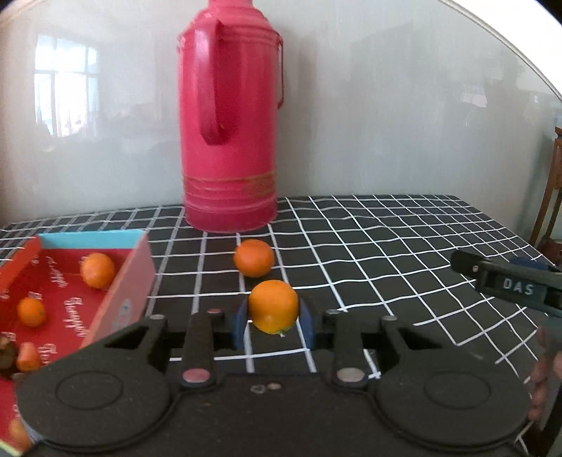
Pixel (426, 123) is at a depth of 19.2 in.
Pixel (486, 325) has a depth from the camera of 7.8 in.
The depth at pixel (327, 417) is 1.8 in.
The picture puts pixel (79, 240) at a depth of 9.4 in.
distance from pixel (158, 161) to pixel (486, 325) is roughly 21.9 in
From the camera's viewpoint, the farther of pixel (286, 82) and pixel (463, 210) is pixel (463, 210).
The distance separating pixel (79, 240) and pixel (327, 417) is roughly 12.0 in.
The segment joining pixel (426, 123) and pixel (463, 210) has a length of 8.5 in.
